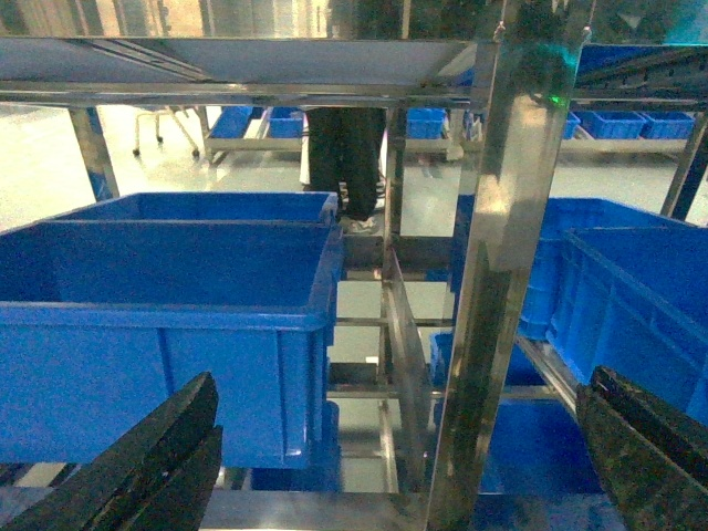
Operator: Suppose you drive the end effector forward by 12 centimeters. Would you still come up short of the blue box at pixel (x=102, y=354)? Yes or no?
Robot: yes
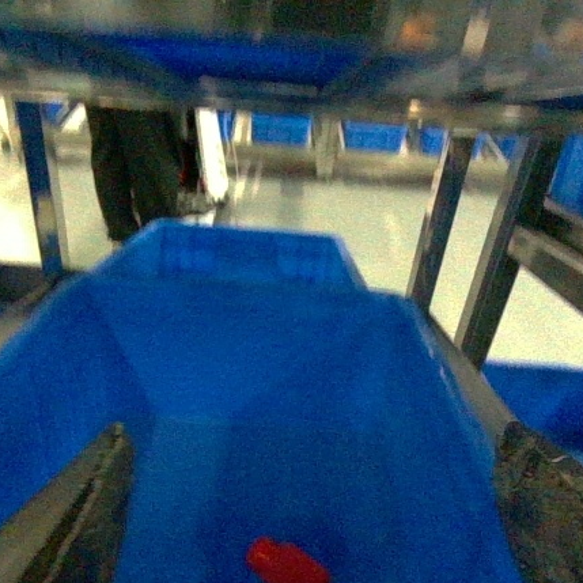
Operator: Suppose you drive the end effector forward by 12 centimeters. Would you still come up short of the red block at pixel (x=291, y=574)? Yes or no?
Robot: yes
